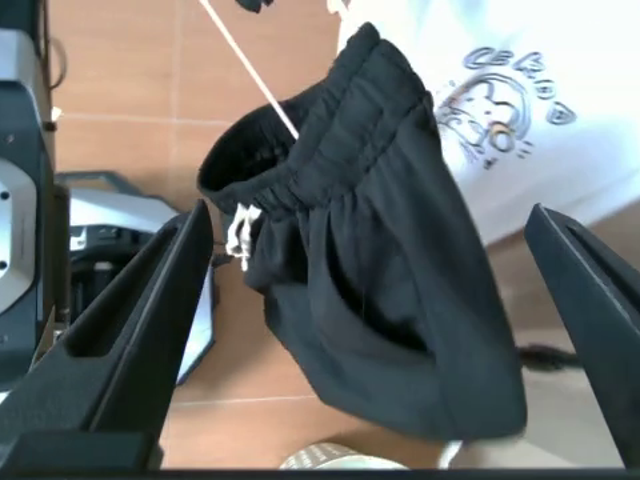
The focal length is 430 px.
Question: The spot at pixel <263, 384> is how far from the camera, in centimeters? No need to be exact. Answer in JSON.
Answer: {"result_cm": 118}

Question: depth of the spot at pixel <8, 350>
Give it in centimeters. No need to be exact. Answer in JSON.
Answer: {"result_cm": 36}

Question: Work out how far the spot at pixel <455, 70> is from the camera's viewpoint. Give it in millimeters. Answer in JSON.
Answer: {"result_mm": 563}

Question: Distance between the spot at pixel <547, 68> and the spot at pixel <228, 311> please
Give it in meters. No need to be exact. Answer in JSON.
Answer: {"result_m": 0.96}

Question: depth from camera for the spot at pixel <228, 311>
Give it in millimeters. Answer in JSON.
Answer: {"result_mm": 1200}

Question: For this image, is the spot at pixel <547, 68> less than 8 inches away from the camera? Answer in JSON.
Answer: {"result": false}

